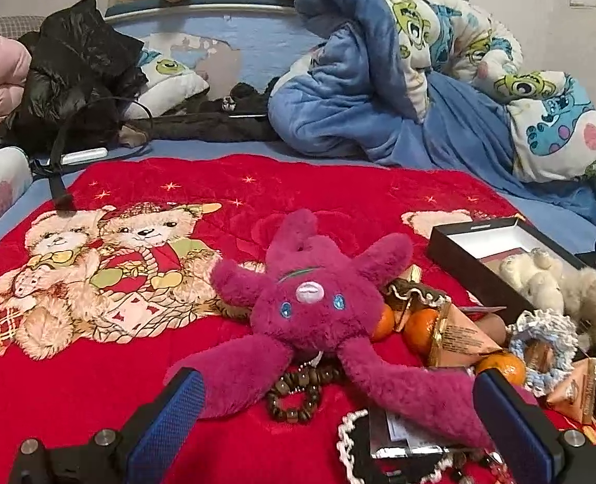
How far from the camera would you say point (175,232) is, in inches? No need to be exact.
about 15 in
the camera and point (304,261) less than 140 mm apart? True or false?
false
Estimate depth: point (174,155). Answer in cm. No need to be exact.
about 70 cm
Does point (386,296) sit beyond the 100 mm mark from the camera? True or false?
true
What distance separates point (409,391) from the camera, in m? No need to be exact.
about 0.14 m
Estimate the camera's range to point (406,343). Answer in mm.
about 241 mm
